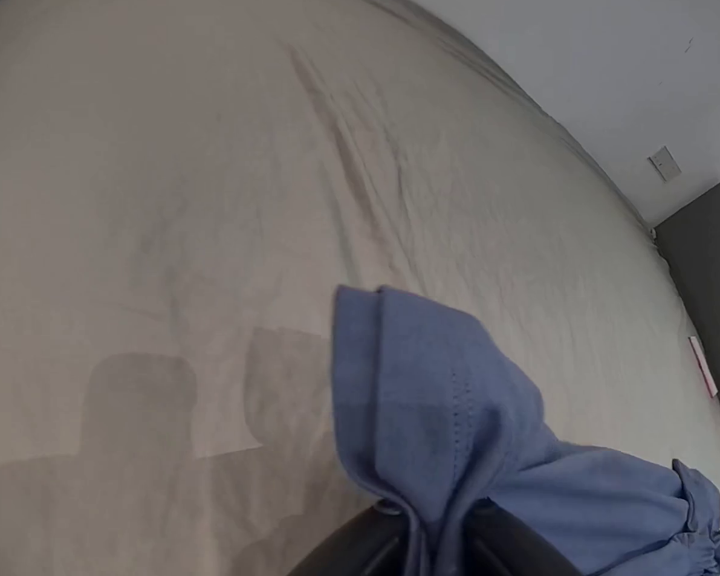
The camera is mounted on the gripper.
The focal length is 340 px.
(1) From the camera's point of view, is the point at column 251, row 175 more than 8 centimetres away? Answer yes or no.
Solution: Yes
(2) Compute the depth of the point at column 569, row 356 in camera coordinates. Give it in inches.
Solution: Somewhere near 10.7 inches.
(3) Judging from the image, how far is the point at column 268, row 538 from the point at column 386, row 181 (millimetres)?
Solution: Looks like 247 millimetres.
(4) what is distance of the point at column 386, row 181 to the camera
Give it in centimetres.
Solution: 26.8 centimetres, roughly.
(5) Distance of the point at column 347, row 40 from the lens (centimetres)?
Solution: Roughly 42.6 centimetres from the viewpoint.
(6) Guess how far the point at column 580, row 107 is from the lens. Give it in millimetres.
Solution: Looks like 998 millimetres.
